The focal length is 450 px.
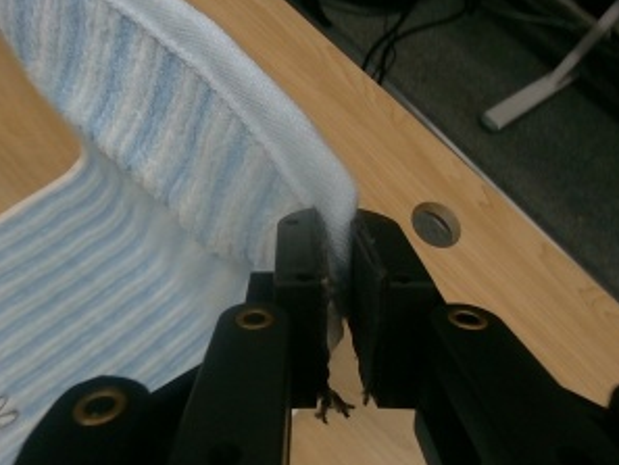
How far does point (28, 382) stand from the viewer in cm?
29.1

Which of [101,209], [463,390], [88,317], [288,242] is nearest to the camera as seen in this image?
[463,390]

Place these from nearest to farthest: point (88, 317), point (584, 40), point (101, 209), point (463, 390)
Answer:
point (463, 390) < point (88, 317) < point (101, 209) < point (584, 40)

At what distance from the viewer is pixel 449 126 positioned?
4.681 ft

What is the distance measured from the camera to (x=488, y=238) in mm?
438

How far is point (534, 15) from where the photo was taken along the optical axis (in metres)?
1.779

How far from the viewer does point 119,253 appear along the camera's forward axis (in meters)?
0.341

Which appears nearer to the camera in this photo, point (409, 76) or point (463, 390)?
point (463, 390)

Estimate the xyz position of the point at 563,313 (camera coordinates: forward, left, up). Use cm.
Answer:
(41.8, -22.9, -7.3)

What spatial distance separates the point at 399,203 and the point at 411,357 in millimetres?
362

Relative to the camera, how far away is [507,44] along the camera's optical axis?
1703 mm

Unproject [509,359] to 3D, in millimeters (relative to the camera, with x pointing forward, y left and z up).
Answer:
(64, -28, -18)

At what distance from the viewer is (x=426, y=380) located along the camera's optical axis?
0.254 ft

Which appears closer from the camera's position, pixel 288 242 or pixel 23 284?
pixel 288 242

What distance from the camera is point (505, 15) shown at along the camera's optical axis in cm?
177.9

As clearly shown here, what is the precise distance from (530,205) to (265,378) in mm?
1442

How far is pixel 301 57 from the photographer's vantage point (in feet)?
1.638

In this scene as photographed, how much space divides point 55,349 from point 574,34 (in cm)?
202.4

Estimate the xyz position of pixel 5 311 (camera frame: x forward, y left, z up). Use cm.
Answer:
(30.7, 21.5, -5.6)

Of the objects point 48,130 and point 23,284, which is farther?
point 48,130

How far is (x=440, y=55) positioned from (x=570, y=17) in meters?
0.568

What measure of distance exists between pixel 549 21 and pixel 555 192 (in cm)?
79.5
